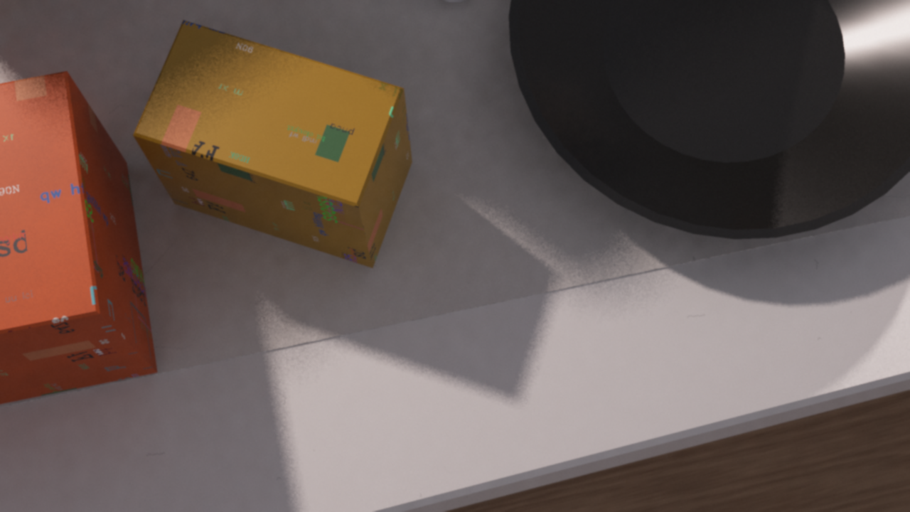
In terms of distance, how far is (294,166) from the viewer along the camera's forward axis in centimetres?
38.9

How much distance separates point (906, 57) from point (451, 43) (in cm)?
14.5

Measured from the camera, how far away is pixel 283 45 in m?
0.465

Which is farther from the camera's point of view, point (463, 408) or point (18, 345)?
point (463, 408)

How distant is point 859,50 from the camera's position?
45.6 centimetres

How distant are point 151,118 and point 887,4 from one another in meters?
0.235

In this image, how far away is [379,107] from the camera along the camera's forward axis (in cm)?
39.4

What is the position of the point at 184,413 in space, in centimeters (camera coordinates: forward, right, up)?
(43.0, -8.2, -4.8)

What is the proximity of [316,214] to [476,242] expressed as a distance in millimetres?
61

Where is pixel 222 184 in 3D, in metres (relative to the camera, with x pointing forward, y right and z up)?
(0.410, -0.067, 0.021)

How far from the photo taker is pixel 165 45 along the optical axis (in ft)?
1.528

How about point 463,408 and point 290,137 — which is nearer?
point 290,137

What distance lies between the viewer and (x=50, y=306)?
1.199 ft

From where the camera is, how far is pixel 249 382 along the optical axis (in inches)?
17.04

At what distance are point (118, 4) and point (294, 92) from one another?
0.107m

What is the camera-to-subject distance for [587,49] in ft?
1.496

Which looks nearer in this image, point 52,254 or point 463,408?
point 52,254

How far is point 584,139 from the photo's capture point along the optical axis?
17.20 inches

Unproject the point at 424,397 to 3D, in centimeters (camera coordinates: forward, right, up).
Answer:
(43.1, -0.9, -4.3)

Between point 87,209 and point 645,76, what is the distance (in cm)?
18.4

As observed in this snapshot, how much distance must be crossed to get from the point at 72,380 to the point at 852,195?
0.788ft
